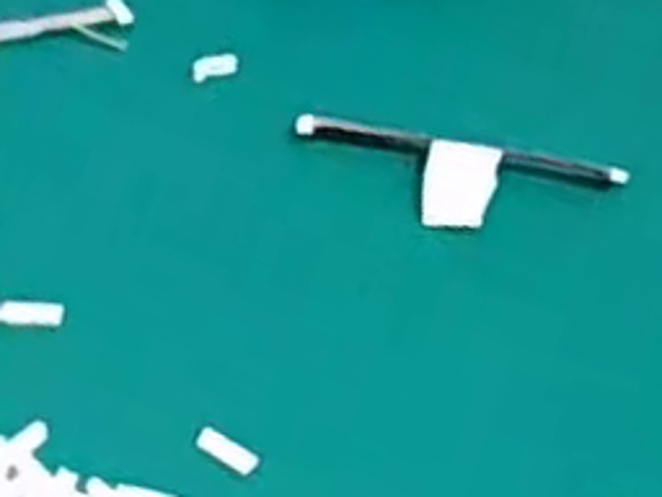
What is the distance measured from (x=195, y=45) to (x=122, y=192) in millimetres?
64

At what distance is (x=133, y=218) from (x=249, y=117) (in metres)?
0.052

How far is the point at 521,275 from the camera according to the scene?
0.426m

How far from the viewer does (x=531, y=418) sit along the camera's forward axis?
1.296ft

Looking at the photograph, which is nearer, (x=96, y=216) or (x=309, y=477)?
(x=309, y=477)

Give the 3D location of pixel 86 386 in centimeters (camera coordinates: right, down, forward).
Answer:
(-5.6, 3.2, 38.0)

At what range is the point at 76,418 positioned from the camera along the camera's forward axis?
0.373 m

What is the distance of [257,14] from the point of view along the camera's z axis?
19.29 inches

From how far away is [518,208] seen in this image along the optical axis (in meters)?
0.442

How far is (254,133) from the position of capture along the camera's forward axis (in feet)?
1.486

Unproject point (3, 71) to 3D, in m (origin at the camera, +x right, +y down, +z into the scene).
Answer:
(-0.091, -0.049, 0.459)

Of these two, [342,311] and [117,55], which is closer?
[342,311]

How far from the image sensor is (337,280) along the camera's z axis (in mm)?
417

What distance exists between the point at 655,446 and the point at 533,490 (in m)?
0.035

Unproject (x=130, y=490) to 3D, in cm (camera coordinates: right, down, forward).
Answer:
(-4.3, 5.2, 36.0)

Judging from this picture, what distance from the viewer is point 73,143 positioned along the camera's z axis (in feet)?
1.443

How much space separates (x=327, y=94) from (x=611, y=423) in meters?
0.129

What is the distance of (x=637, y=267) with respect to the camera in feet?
1.429

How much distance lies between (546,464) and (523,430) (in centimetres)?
1.0

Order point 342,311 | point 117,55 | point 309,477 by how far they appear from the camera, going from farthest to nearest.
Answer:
point 117,55 → point 342,311 → point 309,477

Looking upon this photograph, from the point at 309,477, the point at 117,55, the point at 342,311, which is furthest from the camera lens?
the point at 117,55

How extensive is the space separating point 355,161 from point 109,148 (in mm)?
66

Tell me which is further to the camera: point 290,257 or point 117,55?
point 117,55
